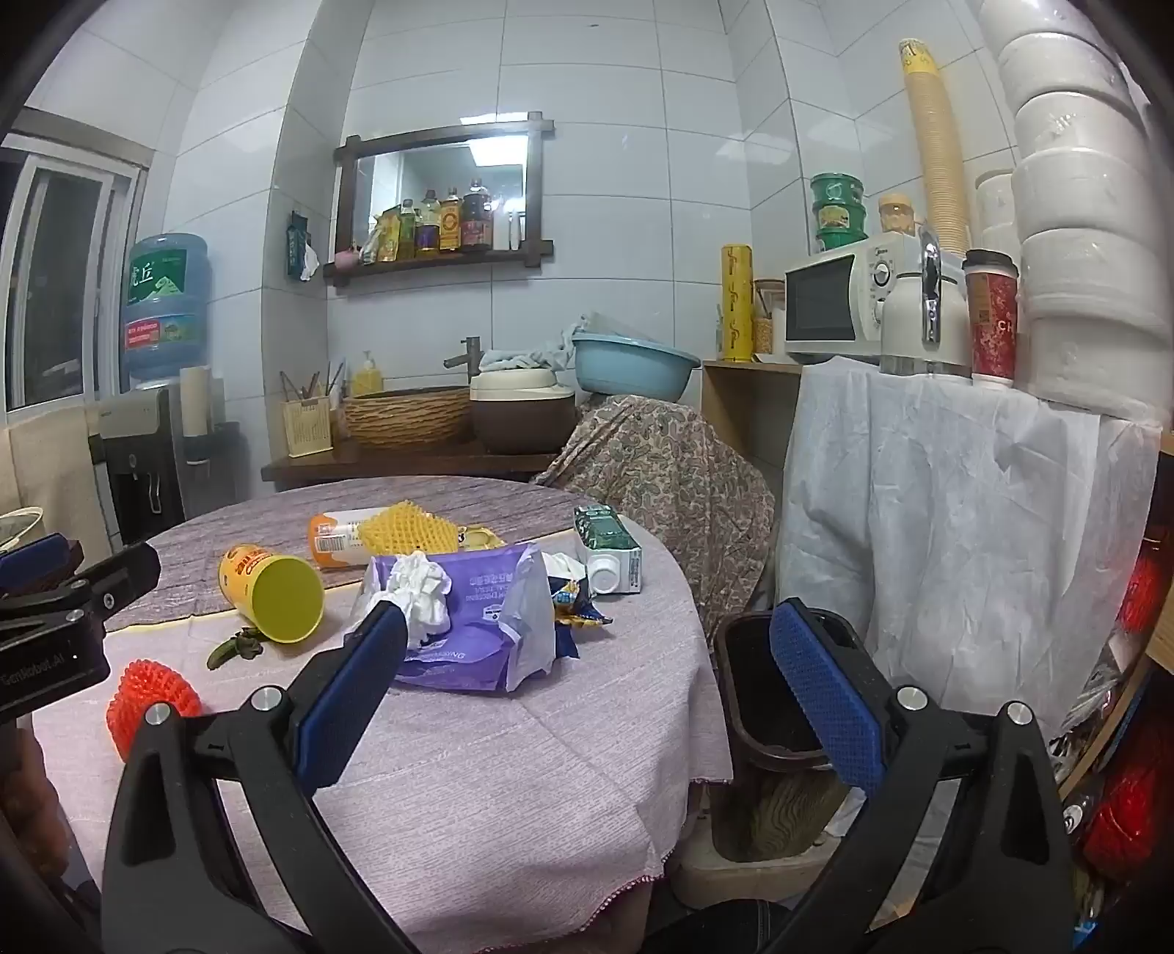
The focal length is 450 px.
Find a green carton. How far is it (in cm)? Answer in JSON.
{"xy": [607, 549], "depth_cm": 39.3}
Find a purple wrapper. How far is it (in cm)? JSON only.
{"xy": [470, 624], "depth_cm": 29.1}
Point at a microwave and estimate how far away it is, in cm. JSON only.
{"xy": [830, 305], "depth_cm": 83.4}
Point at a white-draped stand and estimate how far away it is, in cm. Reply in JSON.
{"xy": [954, 529], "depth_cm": 39.1}
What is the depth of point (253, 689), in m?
0.234
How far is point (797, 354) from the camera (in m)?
1.032
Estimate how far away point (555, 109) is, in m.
1.176
